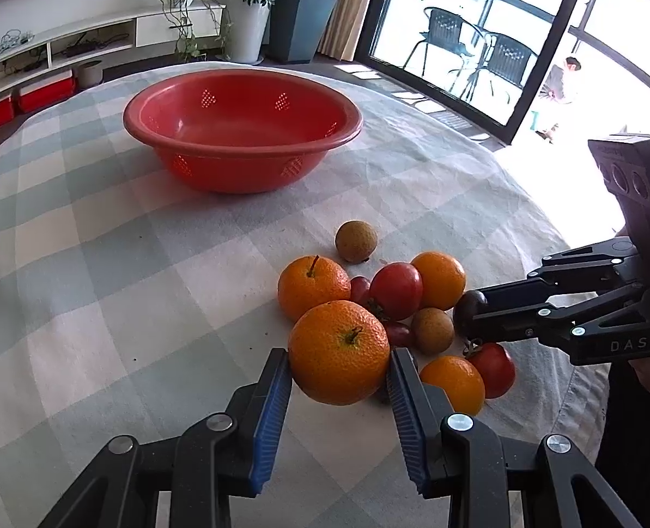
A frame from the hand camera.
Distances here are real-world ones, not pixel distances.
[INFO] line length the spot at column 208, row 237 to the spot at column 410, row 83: 275.9 centimeters
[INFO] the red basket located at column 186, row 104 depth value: 30.8 centimeters
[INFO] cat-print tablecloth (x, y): Not in frame
